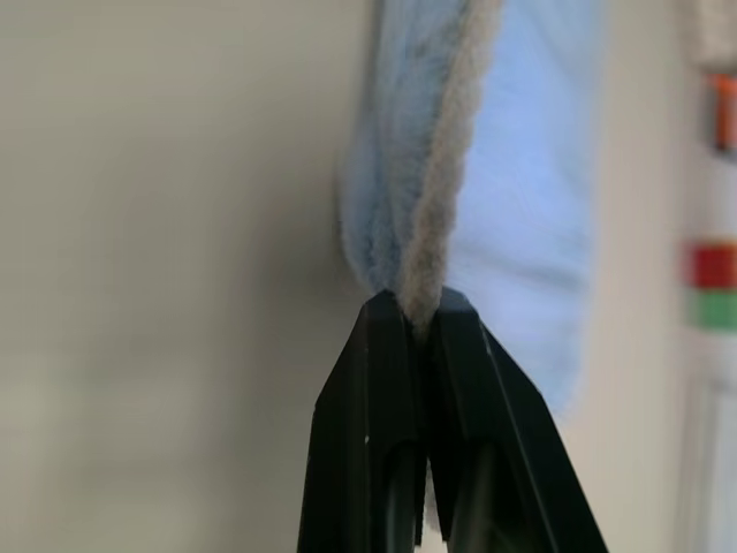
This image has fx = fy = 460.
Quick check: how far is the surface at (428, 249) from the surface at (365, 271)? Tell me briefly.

Just about 0.05 m.

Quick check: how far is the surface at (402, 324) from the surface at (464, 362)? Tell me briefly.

Just about 0.01 m.

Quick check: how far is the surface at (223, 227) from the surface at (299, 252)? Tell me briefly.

Just about 0.02 m.

